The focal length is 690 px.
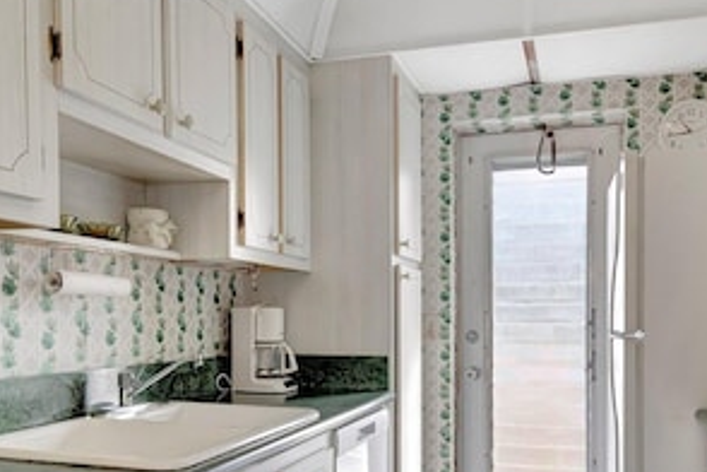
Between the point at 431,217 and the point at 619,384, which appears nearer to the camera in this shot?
the point at 619,384

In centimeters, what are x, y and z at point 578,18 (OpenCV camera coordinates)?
(81, -76, 259)

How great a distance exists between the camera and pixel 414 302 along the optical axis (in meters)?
3.08

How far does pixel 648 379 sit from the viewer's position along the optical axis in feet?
6.84

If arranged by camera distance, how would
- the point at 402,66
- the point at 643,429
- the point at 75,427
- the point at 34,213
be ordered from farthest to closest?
the point at 402,66 > the point at 643,429 > the point at 75,427 > the point at 34,213

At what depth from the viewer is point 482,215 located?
336 centimetres

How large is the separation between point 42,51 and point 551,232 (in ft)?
7.81

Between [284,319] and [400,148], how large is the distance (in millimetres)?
860

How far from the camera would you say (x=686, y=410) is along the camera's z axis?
2.06m

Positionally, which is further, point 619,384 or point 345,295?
point 345,295

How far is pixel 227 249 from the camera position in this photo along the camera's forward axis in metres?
2.23

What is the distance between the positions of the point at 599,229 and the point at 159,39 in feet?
6.87

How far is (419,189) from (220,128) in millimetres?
1324

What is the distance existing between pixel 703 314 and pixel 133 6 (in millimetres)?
1818

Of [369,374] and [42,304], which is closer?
[42,304]

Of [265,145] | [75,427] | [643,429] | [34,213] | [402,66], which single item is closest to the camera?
[34,213]

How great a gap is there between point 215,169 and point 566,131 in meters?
1.83

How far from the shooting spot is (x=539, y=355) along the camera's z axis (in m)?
3.20

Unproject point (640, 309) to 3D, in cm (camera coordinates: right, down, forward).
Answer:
(92, 24, 217)

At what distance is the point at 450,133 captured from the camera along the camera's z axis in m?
3.39

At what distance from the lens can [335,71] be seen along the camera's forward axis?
293cm

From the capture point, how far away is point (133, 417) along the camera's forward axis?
1.92m

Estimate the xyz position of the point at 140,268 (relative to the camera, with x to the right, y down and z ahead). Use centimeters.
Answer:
(-70, 12, 228)
